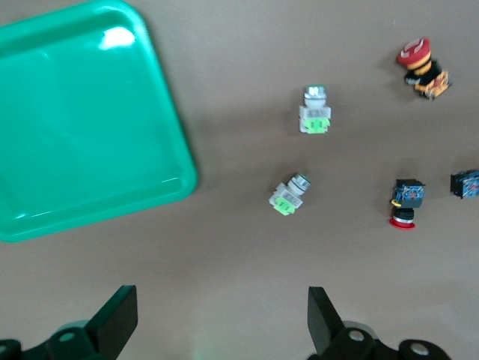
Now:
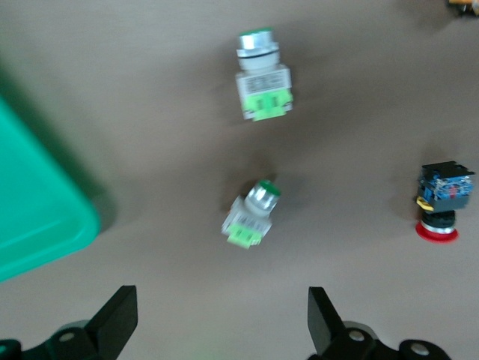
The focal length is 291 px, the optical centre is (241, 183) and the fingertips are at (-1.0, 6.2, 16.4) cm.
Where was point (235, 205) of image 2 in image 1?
[280, 186]
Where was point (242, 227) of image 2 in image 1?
[285, 200]
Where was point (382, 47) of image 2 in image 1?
[379, 105]
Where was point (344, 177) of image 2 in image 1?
[349, 180]
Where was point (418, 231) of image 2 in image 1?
[391, 221]
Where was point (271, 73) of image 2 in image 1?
[321, 108]
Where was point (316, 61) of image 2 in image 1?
[343, 107]
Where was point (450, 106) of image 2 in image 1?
[414, 144]
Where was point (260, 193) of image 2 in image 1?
[300, 179]
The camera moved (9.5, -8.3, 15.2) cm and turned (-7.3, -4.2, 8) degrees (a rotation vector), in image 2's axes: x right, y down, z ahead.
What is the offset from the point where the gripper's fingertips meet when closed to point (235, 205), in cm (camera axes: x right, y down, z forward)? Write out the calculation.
In image 1: (280, 186)
Lens distortion: small
Without the rotation = (280, 186) rotated by (7.3, 4.2, -8) degrees = (300, 142)
Disparity in x = 300 - 235 = 65 px
Pixels from centre = 300 - 241 = 59 px
Depth = (focal length * move right - pixels from centre * move ahead) / disparity = (291 * 9.5 - 59 * 15.2) / 65 = (2764.5 - 896.8) / 65 = 1867.7 / 65 = 28.7 cm
Right of the camera = (x - centre x) * depth / focal length = (235 - 241) * 28.7 / 291 = -0.6 cm
Down from the camera = (y - centre y) * depth / focal length = (205 - 183) * 28.7 / 291 = 2.2 cm
From the fingertips = (right, down, depth) - fingertips = (-0.6, 2.2, 28.7) - (-1.0, 6.2, 16.4) = (0.4, -4.0, 12.3) cm
Between the fingers? no
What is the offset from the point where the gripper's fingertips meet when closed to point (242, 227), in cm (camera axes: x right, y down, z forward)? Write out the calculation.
In image 1: (285, 200)
Lens distortion: small
Without the rotation = (285, 200) rotated by (7.3, 4.2, -8) degrees = (307, 155)
Disparity in y = 155 - 227 = -72 px
Pixels from centre = 155 - 183 = -28 px
Depth = (focal length * move down - pixels from centre * move ahead) / disparity = (291 * (-8.3) - (-28) * 15.2) / (-72) = (-2415.3 - (-425.6)) / (-72) = -1989.7 / (-72) = 27.6 cm
Right of the camera = (x - centre x) * depth / focal length = (242 - 241) * 27.6 / 291 = 0.1 cm
Down from the camera = (y - centre y) * depth / focal length = (227 - 183) * 27.6 / 291 = 4.2 cm
From the fingertips = (right, down, depth) - fingertips = (0.1, 4.2, 27.6) - (-1.0, 6.2, 16.4) = (1.1, -2.0, 11.2) cm
Between the fingers? no
